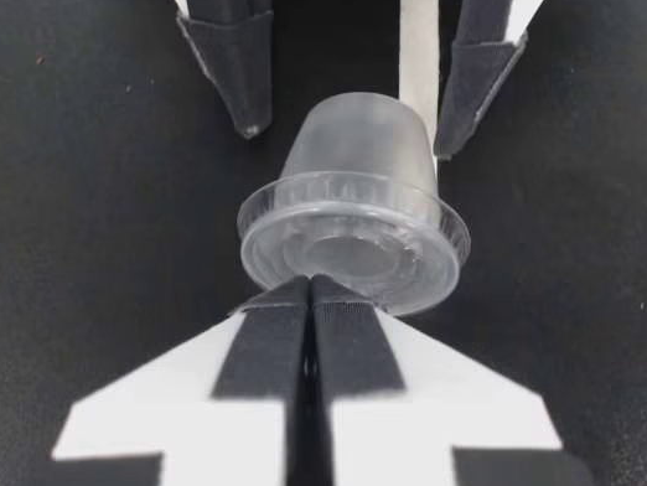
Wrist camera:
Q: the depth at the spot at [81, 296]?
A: The distance between the lens and the spot at [81, 296] is 17.9cm.
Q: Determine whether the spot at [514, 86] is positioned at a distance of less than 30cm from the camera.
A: yes
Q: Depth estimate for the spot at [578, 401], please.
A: The spot at [578, 401] lies at roughly 17.2cm from the camera.
